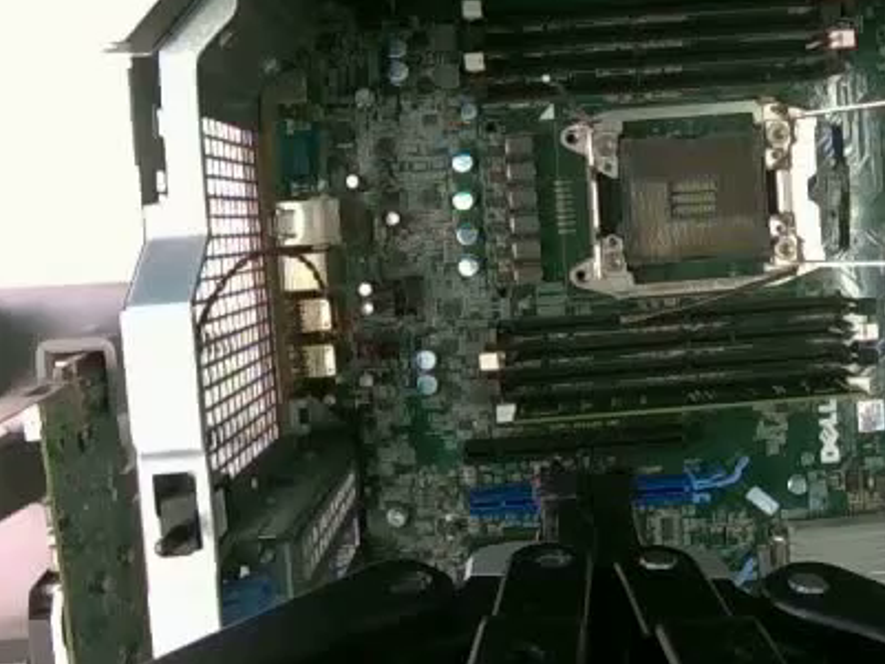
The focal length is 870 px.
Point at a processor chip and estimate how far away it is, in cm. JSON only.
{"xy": [696, 193], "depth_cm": 35.2}
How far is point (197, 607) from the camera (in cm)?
20.3
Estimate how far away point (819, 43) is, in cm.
34.6
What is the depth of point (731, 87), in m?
0.352
